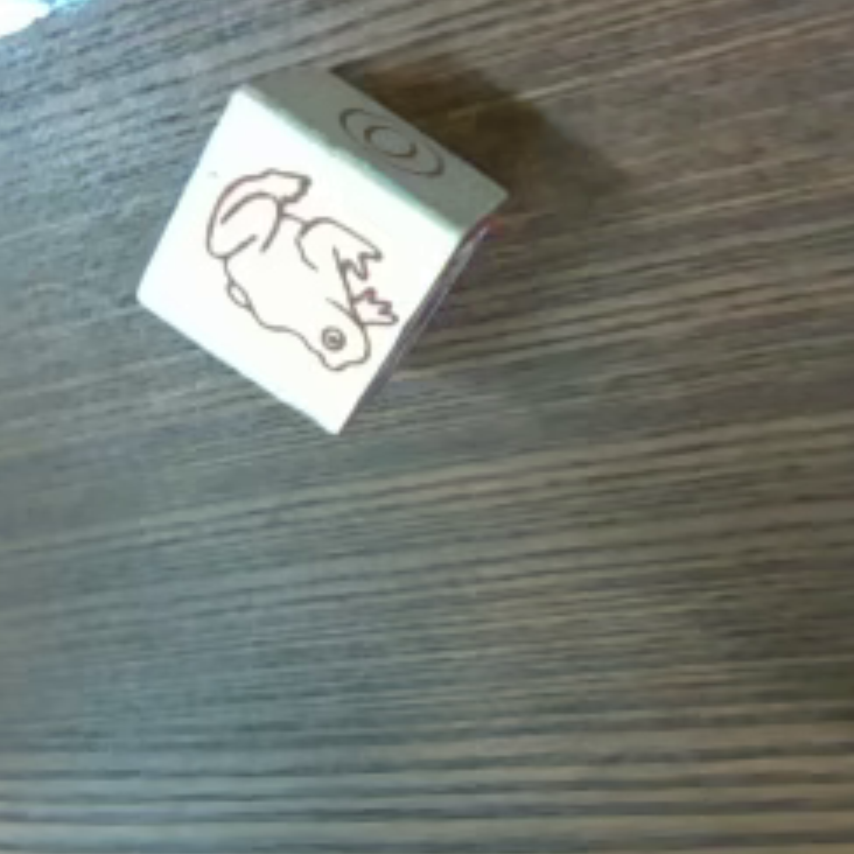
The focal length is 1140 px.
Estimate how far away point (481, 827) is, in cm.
19.2
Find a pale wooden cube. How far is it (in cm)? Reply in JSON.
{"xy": [330, 222], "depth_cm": 12.6}
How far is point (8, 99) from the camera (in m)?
0.165
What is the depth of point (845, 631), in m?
0.160
